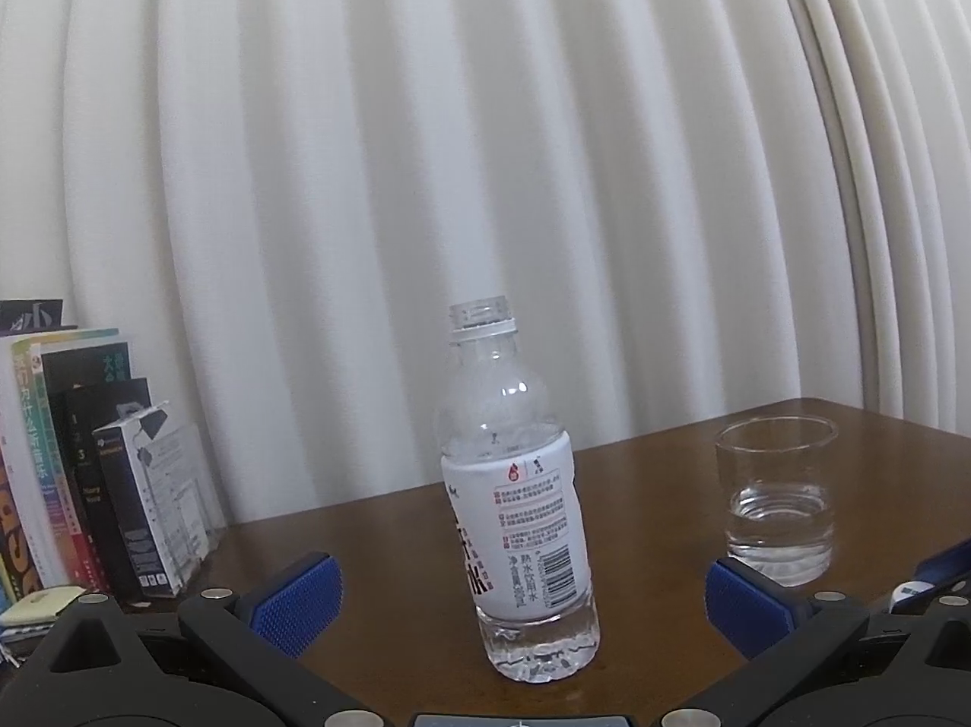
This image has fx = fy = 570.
Find the true width of the bottle near (506, 453). [cm]
Answer: 5.1 cm
what is distance of the bottle near (506, 453) to the camera
[cm]
Answer: 22.4 cm
